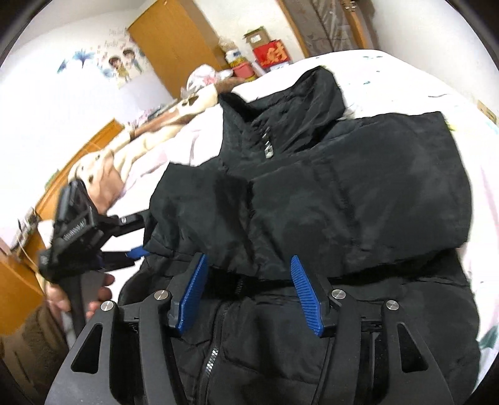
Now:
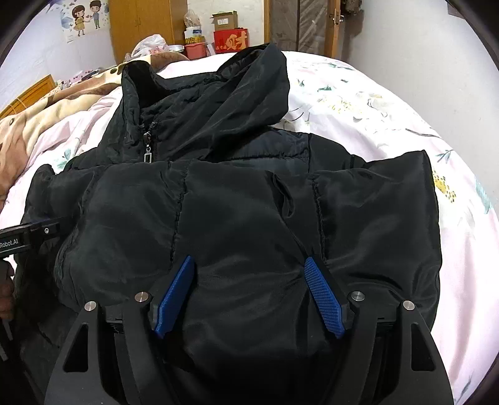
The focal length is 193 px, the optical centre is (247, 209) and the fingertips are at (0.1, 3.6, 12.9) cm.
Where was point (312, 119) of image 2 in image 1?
[364, 107]
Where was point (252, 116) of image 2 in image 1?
[328, 113]
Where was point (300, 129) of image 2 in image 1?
[358, 116]
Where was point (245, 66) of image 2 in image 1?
[312, 84]
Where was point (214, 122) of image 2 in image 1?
[308, 121]
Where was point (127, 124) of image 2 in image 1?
[243, 134]
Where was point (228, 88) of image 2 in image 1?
[307, 100]
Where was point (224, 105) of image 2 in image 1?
[309, 111]
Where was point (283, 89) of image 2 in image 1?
[339, 94]
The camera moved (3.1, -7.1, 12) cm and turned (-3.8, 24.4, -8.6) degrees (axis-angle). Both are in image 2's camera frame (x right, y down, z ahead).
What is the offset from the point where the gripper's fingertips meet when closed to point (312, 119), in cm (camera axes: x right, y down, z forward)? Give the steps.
In image 1: (364, 107)
Lens distortion: too large to triangulate
Depth ≈ 23.5 cm
Right of the camera ≈ 8.9 cm
Down from the camera ≈ -12.4 cm
From the fingertips = (right, down, depth) - fingertips = (8.9, -12.4, 23.5) - (0.1, 3.6, 12.9) = (8.8, -16.0, 10.6) cm
Would closing now pinch that exact spot? no
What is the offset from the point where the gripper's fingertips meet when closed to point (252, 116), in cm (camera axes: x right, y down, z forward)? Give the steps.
In image 1: (328, 113)
Lens distortion: too large to triangulate
Depth ≈ 17.2 cm
Right of the camera ≈ 0.4 cm
Down from the camera ≈ -9.1 cm
From the fingertips = (right, down, depth) - fingertips = (0.4, -9.1, 17.2) - (0.1, 3.6, 12.9) = (0.3, -12.7, 4.3) cm
Would closing now pinch that exact spot? no
